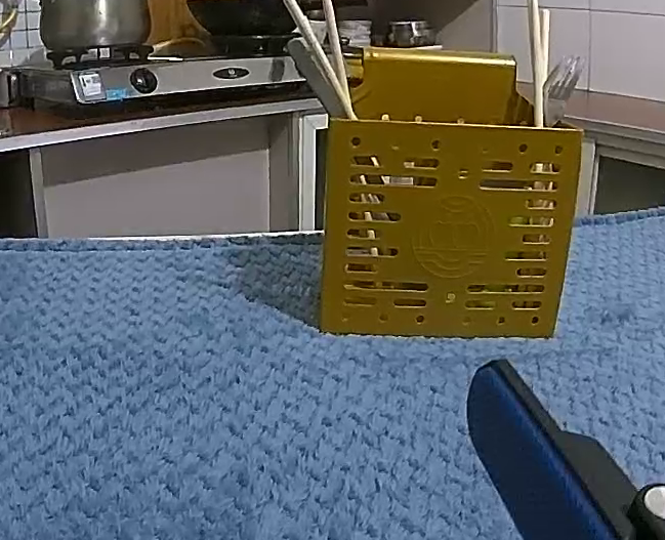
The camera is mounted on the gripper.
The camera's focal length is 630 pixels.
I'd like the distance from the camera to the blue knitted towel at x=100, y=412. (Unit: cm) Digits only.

28.8

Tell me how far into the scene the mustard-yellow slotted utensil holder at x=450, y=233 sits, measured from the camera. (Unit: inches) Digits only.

14.2

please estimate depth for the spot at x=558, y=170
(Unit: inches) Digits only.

13.8

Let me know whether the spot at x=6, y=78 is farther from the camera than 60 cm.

yes

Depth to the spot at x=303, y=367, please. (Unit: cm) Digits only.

34.4

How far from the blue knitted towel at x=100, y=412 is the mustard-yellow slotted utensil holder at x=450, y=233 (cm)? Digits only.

21.3

